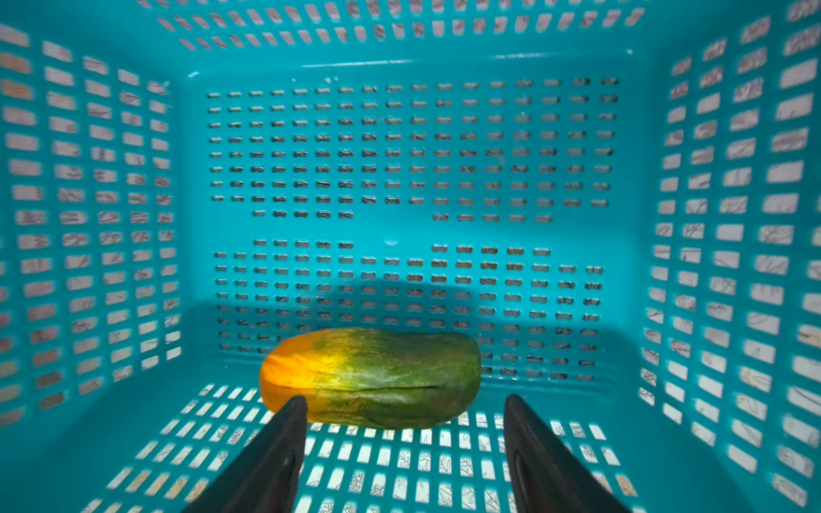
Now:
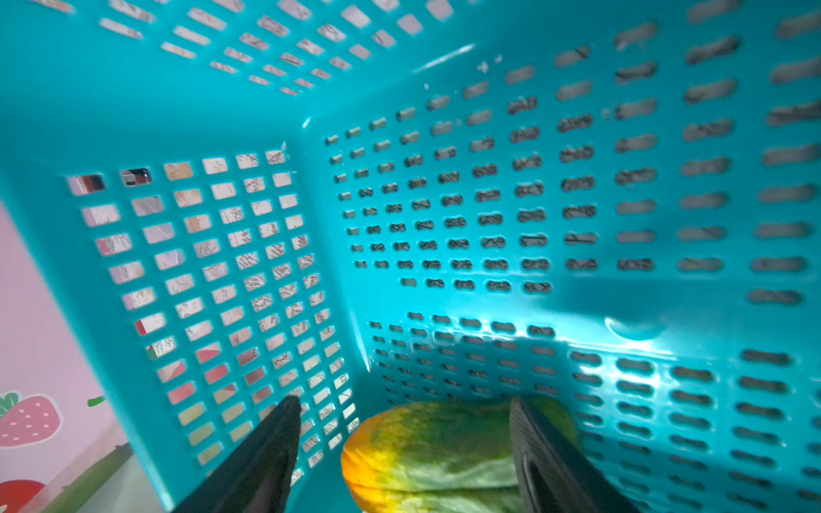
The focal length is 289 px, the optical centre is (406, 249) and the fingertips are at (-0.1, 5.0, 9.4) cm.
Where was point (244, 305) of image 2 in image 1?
[87, 191]
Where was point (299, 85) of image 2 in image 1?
[197, 43]
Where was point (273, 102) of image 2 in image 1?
[169, 47]
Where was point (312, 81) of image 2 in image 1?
[209, 45]
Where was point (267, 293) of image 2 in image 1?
[114, 190]
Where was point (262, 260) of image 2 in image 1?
[119, 161]
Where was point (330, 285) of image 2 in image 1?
[181, 212]
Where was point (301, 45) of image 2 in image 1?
[211, 16]
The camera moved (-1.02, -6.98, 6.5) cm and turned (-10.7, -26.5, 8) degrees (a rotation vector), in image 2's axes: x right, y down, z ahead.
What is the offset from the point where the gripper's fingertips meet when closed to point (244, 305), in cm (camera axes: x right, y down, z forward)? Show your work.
In image 1: (87, 191)
Lens distortion: small
With the camera's turn undone = (87, 191) rotated by (10.7, 26.5, -8) degrees = (281, 184)
Parallax in y = 184 − 305 = -121 px
Pixels from centre = 184 − 249 = -65 px
Depth = (focal length × move down − pixels from centre × move ahead) ÷ parallax = (289 × (-6.98) − (-65) × 6.5) ÷ (-121) = (-2017.22 − (-422.5)) ÷ (-121) = -1594.72 ÷ (-121) = 13.2 cm
Right of the camera ≈ -7.4 cm
Down from the camera ≈ 2.4 cm
From the fingertips = (right, down, depth) − fingertips = (-7.4, 2.4, 13.2) − (-0.1, 5.0, 9.4) = (-7.3, -2.6, 3.8) cm
If I closed now, would that point be between the fingertips? no
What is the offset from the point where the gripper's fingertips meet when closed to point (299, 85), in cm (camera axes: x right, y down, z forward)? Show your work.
In image 1: (197, 43)
Lens distortion: small, but non-square pixels can throw off triangulation
Estimated depth ≈ 12.5 cm
Right of the camera ≈ -4.6 cm
Down from the camera ≈ -6.7 cm
From the fingertips = (right, down, depth) − fingertips = (-4.6, -6.7, 12.5) − (-0.1, 5.0, 9.4) = (-4.5, -11.7, 3.1) cm
If I closed now, would that point be between the fingertips? no
